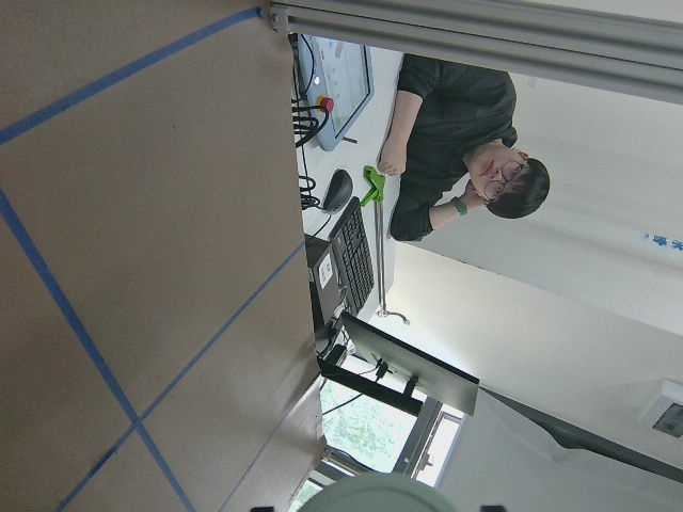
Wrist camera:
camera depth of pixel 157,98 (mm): 491
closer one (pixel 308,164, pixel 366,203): pixel 308,164
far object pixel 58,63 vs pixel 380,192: pixel 380,192
